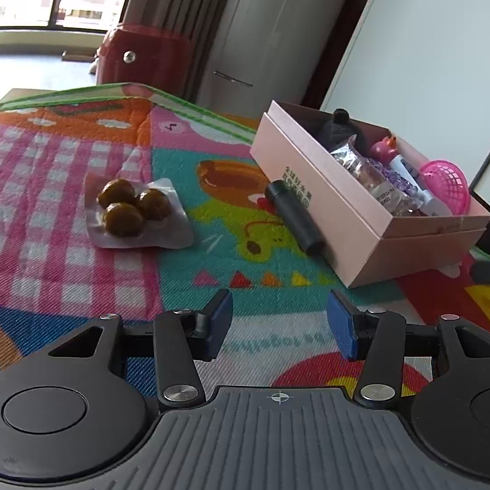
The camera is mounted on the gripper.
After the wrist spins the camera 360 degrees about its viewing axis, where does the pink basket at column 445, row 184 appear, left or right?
right

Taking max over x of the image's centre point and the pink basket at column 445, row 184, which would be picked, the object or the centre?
the object

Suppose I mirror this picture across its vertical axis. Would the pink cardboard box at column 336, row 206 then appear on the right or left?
left

